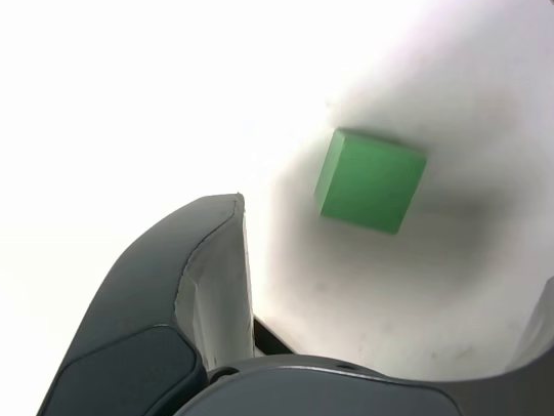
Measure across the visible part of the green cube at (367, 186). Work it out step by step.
Physical span ≈ 4.3 cm
Edges: (356, 224), (382, 139)
Apparent span = sqrt((382 - 356)^2 + (224 - 139)^2) = 89 px
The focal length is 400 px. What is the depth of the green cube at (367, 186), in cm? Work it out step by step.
Distance from the camera = focal length * physical span / apparent span = 400 * 4.3 / 89 = 19.3 cm
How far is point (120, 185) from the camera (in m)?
0.247
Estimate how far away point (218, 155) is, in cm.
23.4
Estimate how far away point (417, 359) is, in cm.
27.0
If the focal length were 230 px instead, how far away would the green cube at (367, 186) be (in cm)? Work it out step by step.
Distance from the camera = focal length * physical span / apparent span = 230 * 4.3 / 89 = 11.1 cm
